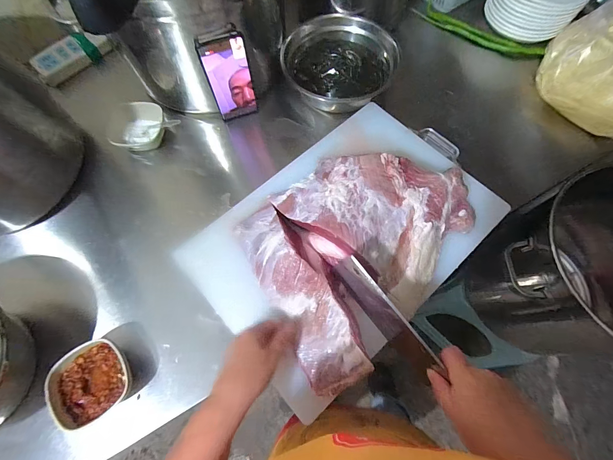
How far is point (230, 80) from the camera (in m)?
0.528
